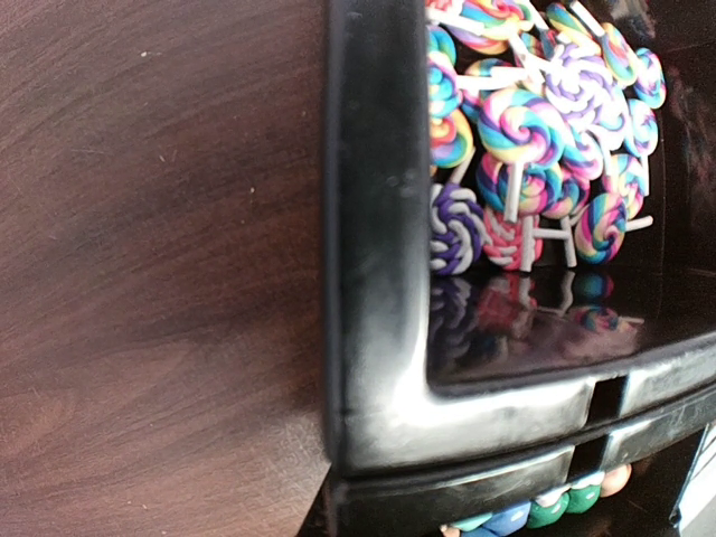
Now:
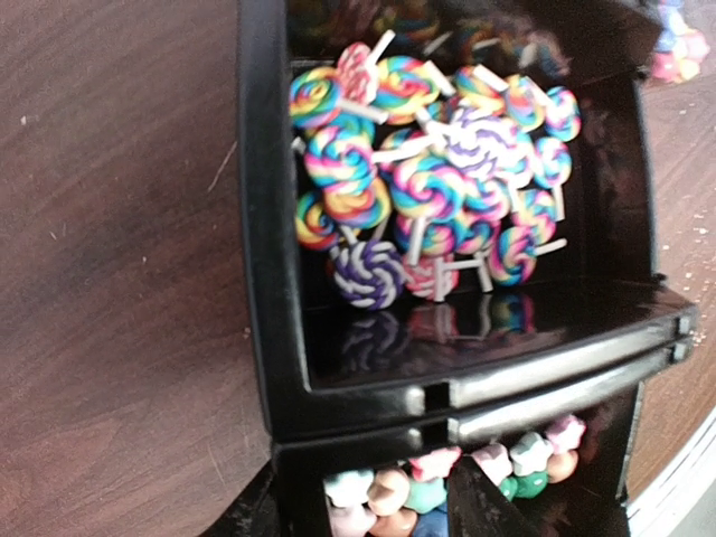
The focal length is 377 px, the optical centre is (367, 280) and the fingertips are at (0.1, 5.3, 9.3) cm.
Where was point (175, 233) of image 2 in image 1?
[285, 171]
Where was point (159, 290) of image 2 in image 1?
[261, 219]
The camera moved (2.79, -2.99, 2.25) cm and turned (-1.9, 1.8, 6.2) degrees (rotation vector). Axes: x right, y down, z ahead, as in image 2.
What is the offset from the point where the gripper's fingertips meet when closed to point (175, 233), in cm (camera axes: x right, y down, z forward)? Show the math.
In image 1: (285, 171)
Lens distortion: too large to triangulate
Depth by eye ≈ 13.1 cm
Right of the camera ≈ -7.4 cm
Down from the camera ≈ -1.8 cm
Offset = (right, down, depth) − fingertips = (-7.4, -1.8, 13.1) − (0.1, 5.3, 9.3) = (-7.5, -7.1, 3.8) cm
Would the fingertips close on that exact spot? no
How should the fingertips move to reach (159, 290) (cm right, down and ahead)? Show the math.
In image 1: (261, 219)
Lens distortion: too large to triangulate
Depth by eye ≈ 13.1 cm
Right of the camera ≈ -8.1 cm
Down from the camera ≈ 0.4 cm
Offset = (right, down, depth) − fingertips = (-8.1, 0.4, 13.1) − (0.1, 5.3, 9.3) = (-8.2, -4.9, 3.8) cm
Would the fingertips close on that exact spot? no
